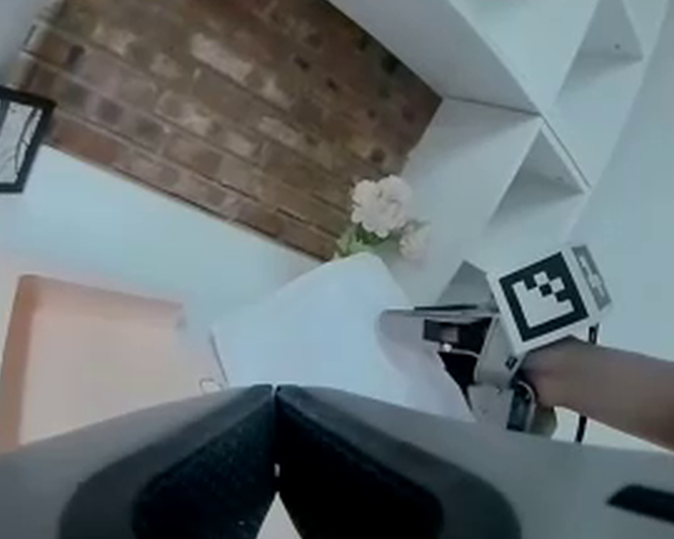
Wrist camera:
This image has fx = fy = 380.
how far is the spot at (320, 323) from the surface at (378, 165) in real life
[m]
About 0.529m
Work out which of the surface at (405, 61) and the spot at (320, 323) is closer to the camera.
The spot at (320, 323)
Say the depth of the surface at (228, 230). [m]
About 0.643m
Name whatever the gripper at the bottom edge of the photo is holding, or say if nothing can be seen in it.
nothing visible
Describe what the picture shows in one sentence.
A wrist-camera view shows dark gripper fingers in front of a white sheet-like item on a white surface, with a hand-held gripper bearing a marker cube at the right, a pink tray at the left, and white flowers, a brick wall and white shelves behind.
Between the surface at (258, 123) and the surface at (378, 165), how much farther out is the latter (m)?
About 0.174m
